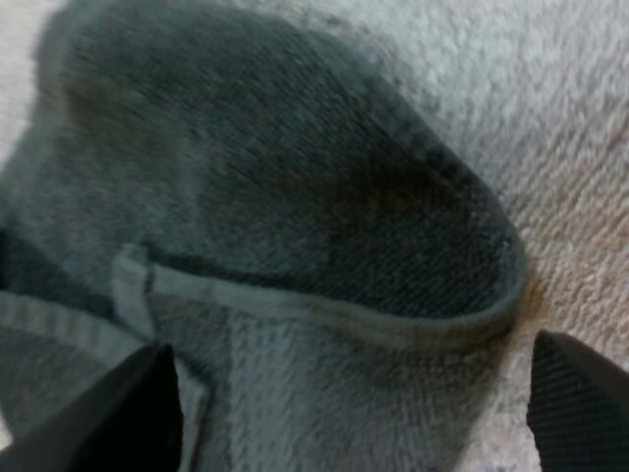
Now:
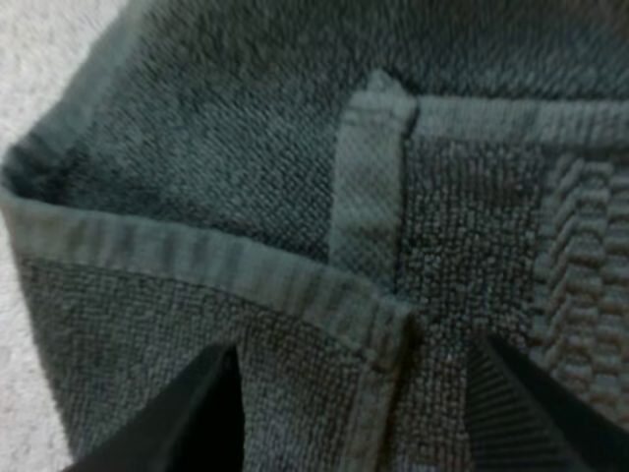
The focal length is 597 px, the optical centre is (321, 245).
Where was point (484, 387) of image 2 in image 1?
on the gripper
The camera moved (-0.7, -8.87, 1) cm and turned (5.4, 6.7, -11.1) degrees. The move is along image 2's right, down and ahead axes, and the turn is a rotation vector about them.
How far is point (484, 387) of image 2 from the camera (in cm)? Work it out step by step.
In image 1: it moves with the camera, so can't triangulate
Depth by eye: about 9.9 cm
